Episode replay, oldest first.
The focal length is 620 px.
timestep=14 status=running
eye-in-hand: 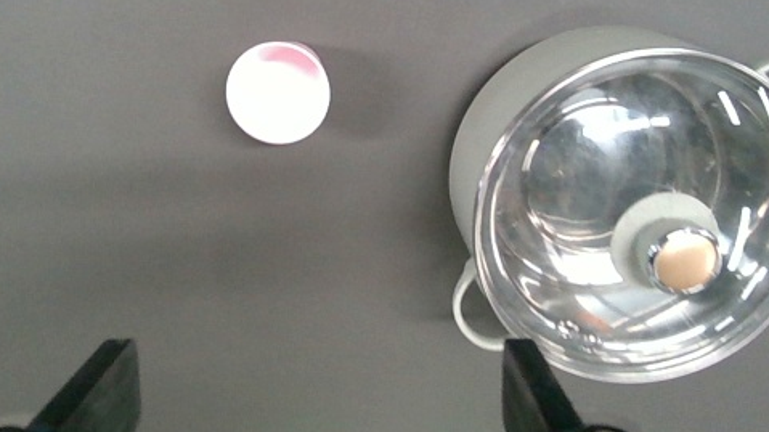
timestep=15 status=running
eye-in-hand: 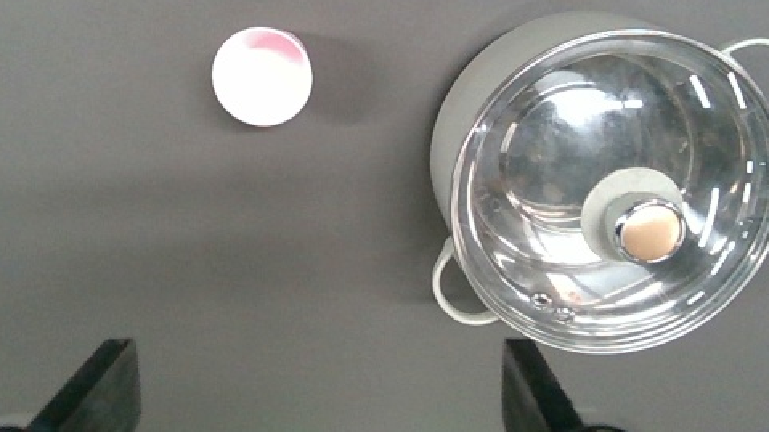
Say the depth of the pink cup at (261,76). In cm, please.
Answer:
approximately 48.1 cm
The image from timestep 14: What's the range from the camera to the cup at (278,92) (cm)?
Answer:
approximately 46.4 cm
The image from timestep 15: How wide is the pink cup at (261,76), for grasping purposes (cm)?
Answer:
approximately 7.8 cm
